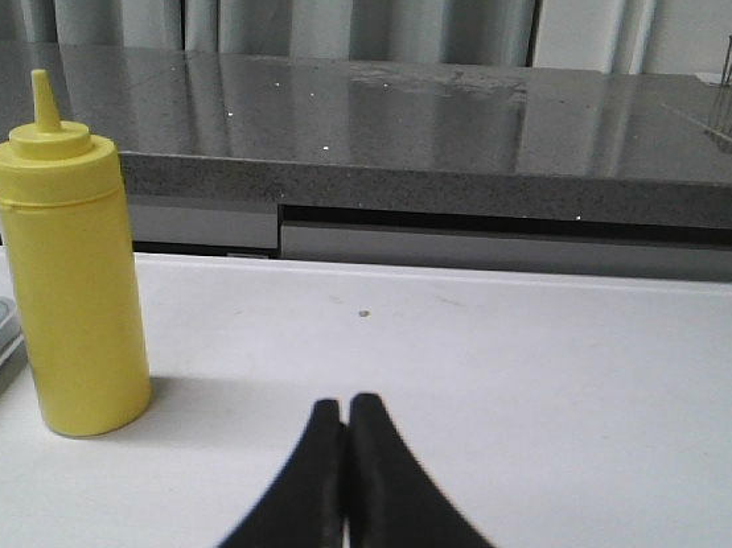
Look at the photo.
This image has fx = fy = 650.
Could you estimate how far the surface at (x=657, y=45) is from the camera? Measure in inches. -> It's 42.6 in away.
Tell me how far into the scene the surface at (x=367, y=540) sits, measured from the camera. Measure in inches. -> Depth: 3.2 in.
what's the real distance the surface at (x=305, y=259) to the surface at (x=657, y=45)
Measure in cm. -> They're about 79.5 cm apart.
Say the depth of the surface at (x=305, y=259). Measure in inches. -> That's 24.1 in.
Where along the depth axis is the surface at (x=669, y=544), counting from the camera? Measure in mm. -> Maybe 323 mm.
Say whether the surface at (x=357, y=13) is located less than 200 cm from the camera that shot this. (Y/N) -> Y
